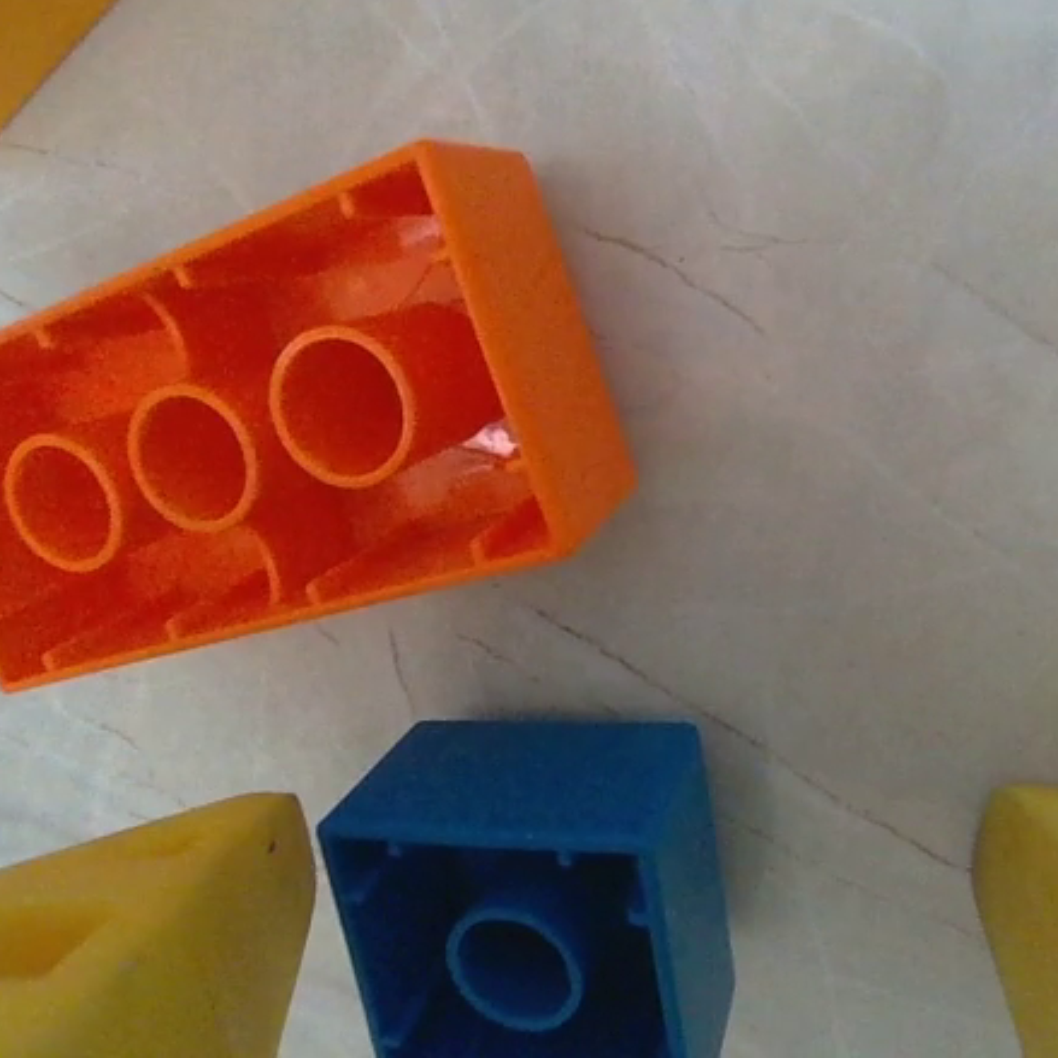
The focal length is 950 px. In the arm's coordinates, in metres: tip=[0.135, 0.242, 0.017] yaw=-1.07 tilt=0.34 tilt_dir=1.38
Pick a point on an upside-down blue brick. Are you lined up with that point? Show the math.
Upside-down blue brick: pixel (531, 904)
Spot straight below the gripper: (642, 840)
Offset right in the image ≈ -0.007 m
Offset up in the image ≈ -0.001 m
Image right, in the arm's axes = (cos(yaw), sin(yaw)) = (cos(-1.07), sin(-1.07)) = (0.480, -0.877)
Image up, in the arm's axes = (-sin(yaw), cos(yaw)) = (0.877, 0.480)
Move = offset right * image right + offset up * image up = -0.007 * (0.480, -0.877) + (-0.001) * (0.877, 0.480) = (-0.004, 0.006) m
New position = tip + move = (0.135, 0.242) + (-0.004, 0.006) = (0.131, 0.248) m
Distance to move = sqrt((-0.004)^2 + 0.006^2) = 0.007 m
Lined up (within 0.02 m)? 0.007 < 0.02, so yes
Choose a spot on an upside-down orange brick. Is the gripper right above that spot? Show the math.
Upside-down orange brick: pixel (254, 480)
Spot straight below the gripper: (642, 840)
Offset right in the image ≈ -0.030 m
Offset up in the image ≈ 0.038 m
Image right, in the arm's axes = (cos(yaw), sin(yaw)) = (cos(-1.07), sin(-1.07)) = (0.480, -0.877)
Image up, in the arm's axes = (-sin(yaw), cos(yaw)) = (0.877, 0.480)
Move = offset right * image right + offset up * image up = -0.030 * (0.480, -0.877) + 0.038 * (0.877, 0.480) = (0.019, 0.045) m
New position = tip + move = (0.135, 0.242) + (0.019, 0.045) = (0.154, 0.287) m
Distance to move = sqrt(0.019^2 + 0.045^2) = 0.049 m
Lined up (within 0.02 m)? 0.049 >= 0.02, so no
